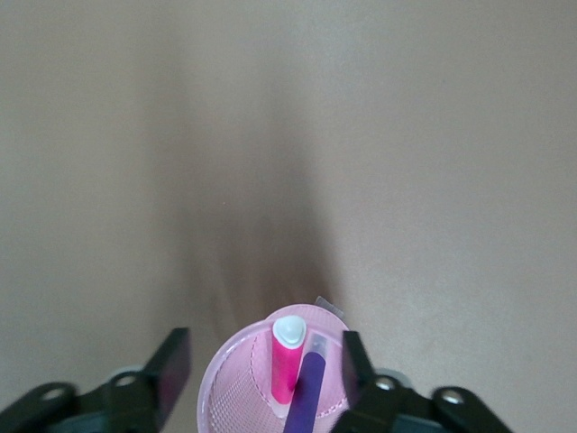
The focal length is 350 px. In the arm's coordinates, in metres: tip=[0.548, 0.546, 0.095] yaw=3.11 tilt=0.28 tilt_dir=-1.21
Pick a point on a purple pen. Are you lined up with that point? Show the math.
Purple pen: pixel (306, 401)
Going straight down, the gripper lands at: (268, 344)
Offset right in the picture ≈ 0.016 m
Offset up in the picture ≈ -0.036 m
Picture right, in the arm's axes = (cos(yaw), sin(yaw)) = (cos(3.11), sin(3.11)) = (-1.000, 0.032)
Picture up, in the arm's axes = (-sin(yaw), cos(yaw)) = (-0.032, -1.000)
Move = offset right × picture right + offset up × picture up = 0.016 × (-1.000, 0.032) + (-0.036) × (-0.032, -1.000) = (-0.015, 0.037) m
Goal = tip + move = (0.548, 0.546) + (-0.015, 0.037) = (0.533, 0.583) m
Distance to move = √((-0.015)² + 0.037²) = 0.040 m
Lined up (within 0.02 m)? 0.040 ≥ 0.02, so no
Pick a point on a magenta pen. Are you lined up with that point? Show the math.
Magenta pen: pixel (286, 364)
Going straight down, the gripper lands at: (268, 344)
Offset right in the picture ≈ 0.007 m
Offset up in the picture ≈ -0.011 m
Picture right, in the arm's axes = (cos(yaw), sin(yaw)) = (cos(3.11), sin(3.11)) = (-1.000, 0.032)
Picture up, in the arm's axes = (-sin(yaw), cos(yaw)) = (-0.032, -1.000)
Move = offset right × picture right + offset up × picture up = 0.007 × (-1.000, 0.032) + (-0.011) × (-0.032, -1.000) = (-0.007, 0.011) m
Goal = tip + move = (0.548, 0.546) + (-0.007, 0.011) = (0.541, 0.557) m
Distance to move = √((-0.007)² + 0.011²) = 0.013 m
Lined up (within 0.02 m)? 0.013 < 0.02, so yes
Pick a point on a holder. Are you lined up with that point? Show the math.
Holder: pixel (230, 383)
Going straight down, the gripper lands at: (268, 344)
Offset right in the picture ≈ -0.023 m
Offset up in the picture ≈ -0.024 m
Picture right, in the arm's axes = (cos(yaw), sin(yaw)) = (cos(3.11), sin(3.11)) = (-1.000, 0.032)
Picture up, in the arm's axes = (-sin(yaw), cos(yaw)) = (-0.032, -1.000)
Move = offset right × picture right + offset up × picture up = -0.023 × (-1.000, 0.032) + (-0.024) × (-0.032, -1.000) = (0.024, 0.023) m
Goal = tip + move = (0.548, 0.546) + (0.024, 0.023) = (0.572, 0.569) m
Distance to move = √(0.024² + 0.023²) = 0.033 m
Lined up (within 0.02 m)? 0.033 ≥ 0.02, so no
